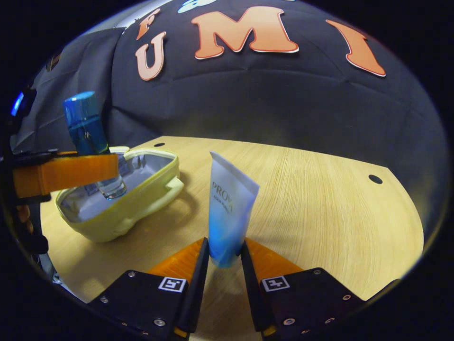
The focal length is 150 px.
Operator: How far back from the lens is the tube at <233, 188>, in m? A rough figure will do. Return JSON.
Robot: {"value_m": 0.10}
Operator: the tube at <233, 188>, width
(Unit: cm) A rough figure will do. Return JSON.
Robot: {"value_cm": 3}
